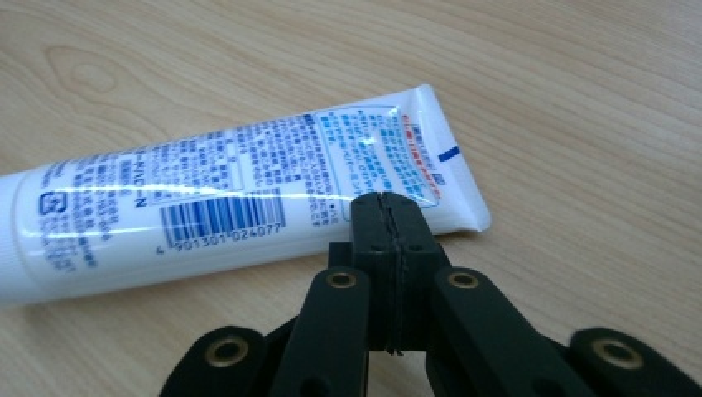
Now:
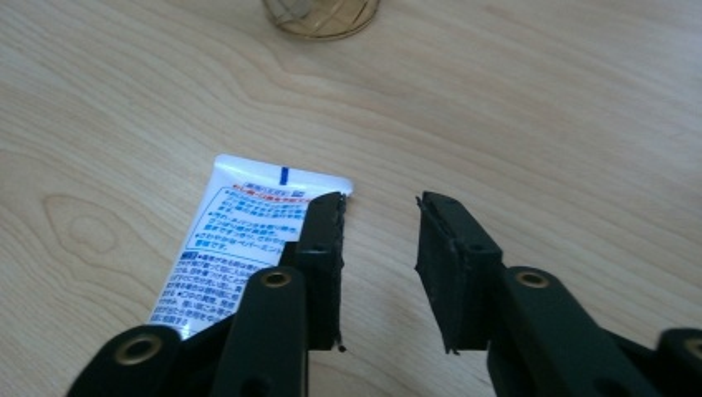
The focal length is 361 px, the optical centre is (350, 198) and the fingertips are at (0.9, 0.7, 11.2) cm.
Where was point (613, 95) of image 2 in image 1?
out of view
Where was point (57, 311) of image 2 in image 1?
[61, 138]
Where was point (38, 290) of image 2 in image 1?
[43, 121]
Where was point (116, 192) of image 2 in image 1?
[116, 44]
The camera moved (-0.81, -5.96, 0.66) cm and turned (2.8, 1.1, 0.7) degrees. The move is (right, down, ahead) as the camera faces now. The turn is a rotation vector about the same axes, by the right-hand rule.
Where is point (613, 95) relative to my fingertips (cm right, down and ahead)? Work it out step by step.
In image 1: out of view, so can't triangulate
Estimated depth ≈ 18.3 cm
Right of the camera ≈ 13.5 cm
Down from the camera ≈ -5.3 cm
From the fingertips = (right, down, depth) − fingertips = (13.5, -5.3, 18.3) − (0.9, 0.7, 11.2) = (12.6, -6.0, 7.1) cm
Is that point where the fingertips would close? no
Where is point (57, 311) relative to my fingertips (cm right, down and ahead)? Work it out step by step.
In image 1: (61, 138)
Lens distortion: small
Corrected for the turn = (61, 138) rotated by (-2.8, -1.1, -0.7) degrees = (51, 159)
Shift in y = 159 − 311 = -152 px
Pixels from centre = 159 − 198 = -39 px
Depth = (focal length × move down − pixels from centre × move ahead) / shift = (361 × (-5.96) − (-39) × 0.66) / (-152) = (-2151.56 − (-25.74)) / (-152) = -2125.82 / (-152) = 14.0 cm
Right of the camera = (x − centre x) × depth / focal length = (57 − 350) × 14.0 / 361 = -11.4 cm
Down from the camera = (y − centre y) × depth / focal length = (311 − 198) × 14.0 / 361 = 4.4 cm
From the fingertips = (right, down, depth) − fingertips = (-11.4, 4.4, 14.0) − (0.9, 0.7, 11.2) = (-12.3, 3.7, 2.8) cm
Is that point where the fingertips would close? no
